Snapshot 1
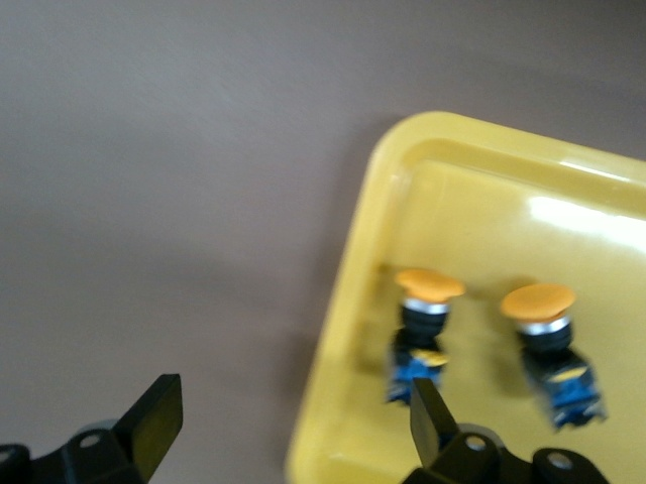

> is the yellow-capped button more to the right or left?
right
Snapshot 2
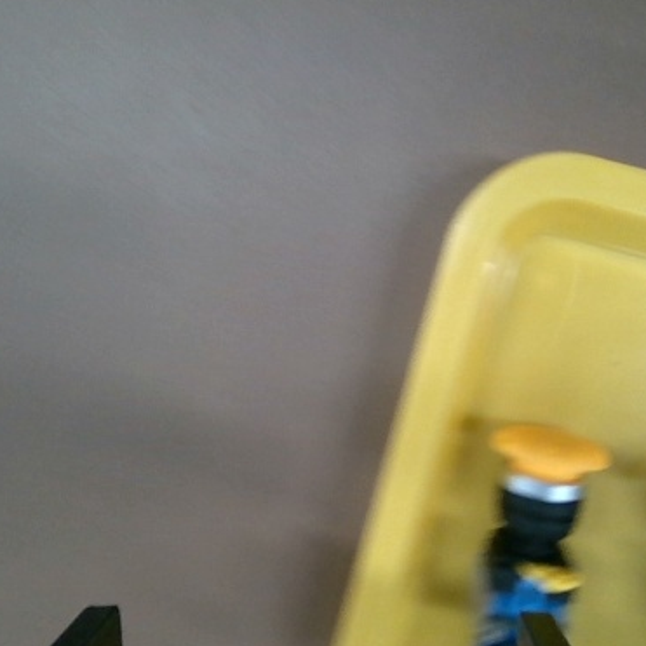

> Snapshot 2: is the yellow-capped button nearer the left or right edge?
right
